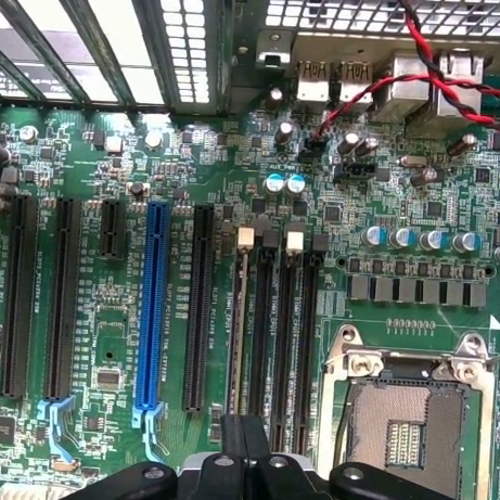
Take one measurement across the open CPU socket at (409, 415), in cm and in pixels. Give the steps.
True span ≈ 7.7 cm
Opposite edges: (320, 410), (493, 421)
Apparent span = sqrt((493 - 320)^2 + (421 - 410)^2) = 173 px
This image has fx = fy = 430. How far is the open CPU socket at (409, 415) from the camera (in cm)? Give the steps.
Depth = focal length * true span / apparent span = 430 * 7.7 / 173 = 19.1 cm
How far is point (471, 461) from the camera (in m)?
0.189
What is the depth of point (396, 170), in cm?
19.4
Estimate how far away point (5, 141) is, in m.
0.198
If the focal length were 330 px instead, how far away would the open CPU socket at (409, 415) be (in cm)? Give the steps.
Depth = focal length * true span / apparent span = 330 * 7.7 / 173 = 14.7 cm
